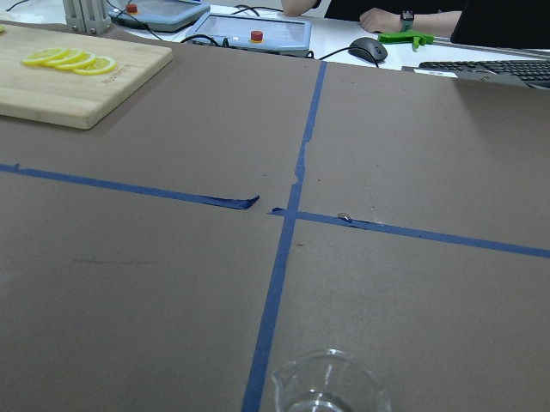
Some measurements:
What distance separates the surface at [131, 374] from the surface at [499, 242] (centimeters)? I'd say 30.9 cm.
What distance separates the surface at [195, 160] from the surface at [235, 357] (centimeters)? I'd say 22.4 cm.
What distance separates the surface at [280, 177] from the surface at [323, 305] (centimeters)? I'd say 15.6 cm.
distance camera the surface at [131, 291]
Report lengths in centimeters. Roughly 27.7 cm from the viewpoint.
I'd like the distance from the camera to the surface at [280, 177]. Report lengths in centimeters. The camera is 39.7 cm from the surface at [280, 177].
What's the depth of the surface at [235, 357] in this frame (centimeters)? 24.5 cm from the camera.
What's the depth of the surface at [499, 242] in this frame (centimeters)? The camera is 34.6 cm from the surface at [499, 242].
